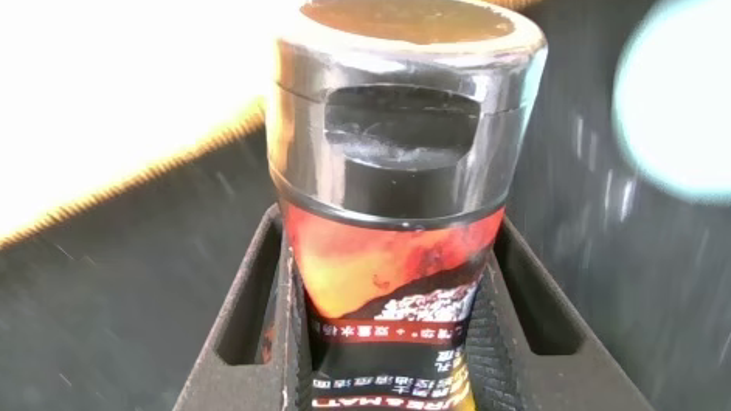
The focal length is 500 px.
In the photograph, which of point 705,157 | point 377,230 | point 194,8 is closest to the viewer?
point 377,230

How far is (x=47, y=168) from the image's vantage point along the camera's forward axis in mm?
219

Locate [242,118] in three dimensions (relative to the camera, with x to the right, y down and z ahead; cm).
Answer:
(-5.5, -3.9, 22.3)

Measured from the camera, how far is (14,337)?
22.4 centimetres

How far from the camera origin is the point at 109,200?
224 mm

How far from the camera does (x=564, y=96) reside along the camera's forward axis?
9.14 inches

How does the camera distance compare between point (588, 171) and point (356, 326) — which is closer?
point (356, 326)

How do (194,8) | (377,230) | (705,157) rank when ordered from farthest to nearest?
(705,157) → (194,8) → (377,230)

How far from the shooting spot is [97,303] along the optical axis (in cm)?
22.5

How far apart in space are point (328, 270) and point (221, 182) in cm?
14.7

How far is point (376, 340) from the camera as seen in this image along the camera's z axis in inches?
3.96

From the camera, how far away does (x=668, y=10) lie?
9.16 inches

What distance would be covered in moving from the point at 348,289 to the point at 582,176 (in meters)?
0.176

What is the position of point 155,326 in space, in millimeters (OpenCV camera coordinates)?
(-98, 57, 227)

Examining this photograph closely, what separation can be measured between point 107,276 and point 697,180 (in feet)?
0.903

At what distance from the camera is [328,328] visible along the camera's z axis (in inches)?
3.95

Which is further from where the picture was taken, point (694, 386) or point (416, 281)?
point (694, 386)

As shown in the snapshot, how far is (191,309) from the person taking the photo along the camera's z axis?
227 mm

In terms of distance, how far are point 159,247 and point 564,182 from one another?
188 mm

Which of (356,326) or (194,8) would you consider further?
(194,8)

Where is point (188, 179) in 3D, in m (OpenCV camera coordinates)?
(-0.081, -0.012, 0.225)

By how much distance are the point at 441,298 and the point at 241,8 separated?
0.575ft

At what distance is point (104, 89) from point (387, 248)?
187 mm
